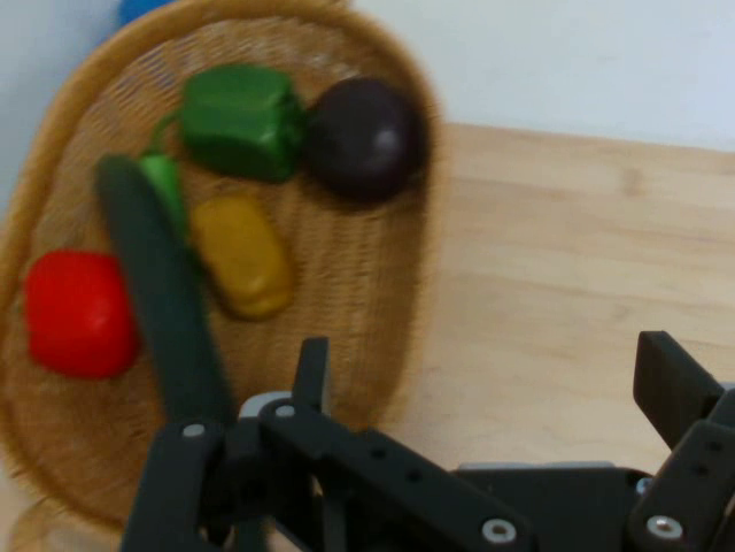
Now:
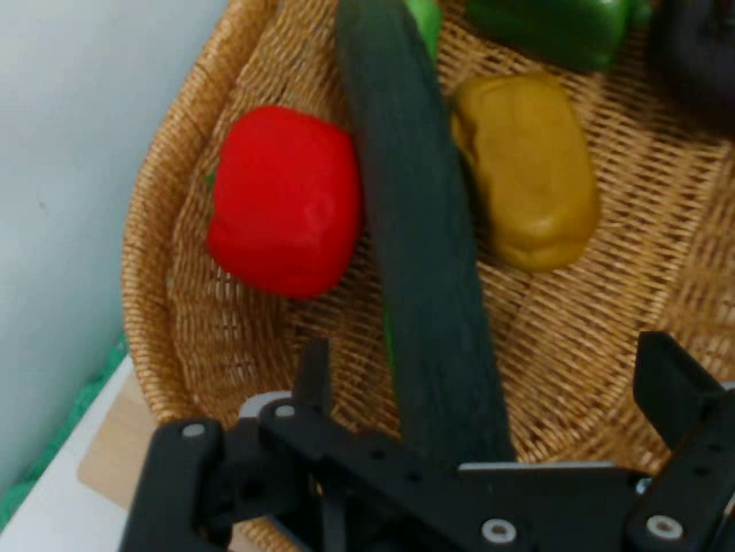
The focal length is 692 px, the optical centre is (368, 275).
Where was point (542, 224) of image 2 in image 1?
[254, 284]
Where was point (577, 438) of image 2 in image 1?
hidden
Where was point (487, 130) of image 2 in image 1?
[208, 234]
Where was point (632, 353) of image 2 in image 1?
[345, 356]
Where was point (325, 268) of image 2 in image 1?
[114, 350]
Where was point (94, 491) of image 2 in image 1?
out of view
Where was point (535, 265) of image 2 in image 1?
[259, 312]
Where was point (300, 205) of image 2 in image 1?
[84, 311]
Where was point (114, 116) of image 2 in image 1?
out of view
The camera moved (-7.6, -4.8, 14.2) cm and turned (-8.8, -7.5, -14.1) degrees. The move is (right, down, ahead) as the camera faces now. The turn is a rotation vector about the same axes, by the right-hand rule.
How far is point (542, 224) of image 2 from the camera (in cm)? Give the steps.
Same point in image 1: (254, 284)
Lens distortion: small
With the camera's turn undone = (254, 284) rotated by (8.8, 7.5, 14.1) degrees = (358, 161)
Shift in x = 358 − 542 = -184 px
Pixels from centre = 358 − 368 = -10 px
Depth = (focal length × move right − pixels from centre × move ahead) ÷ shift = (692 × (-7.6) − (-10) × 14.2) ÷ (-184) = (-5259.2 − (-142)) ÷ (-184) = -5117.2 ÷ (-184) = 27.8 cm
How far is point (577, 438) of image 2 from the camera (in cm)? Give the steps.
Same point in image 1: hidden, so can't triangulate
Depth by eye ≈ 30.0 cm
